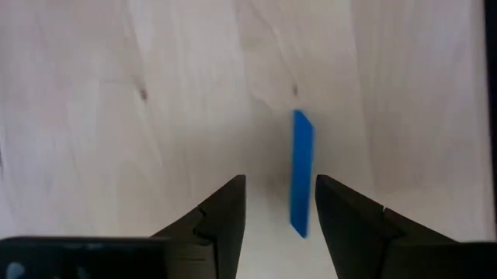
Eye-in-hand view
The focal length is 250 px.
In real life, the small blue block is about 6 cm long.
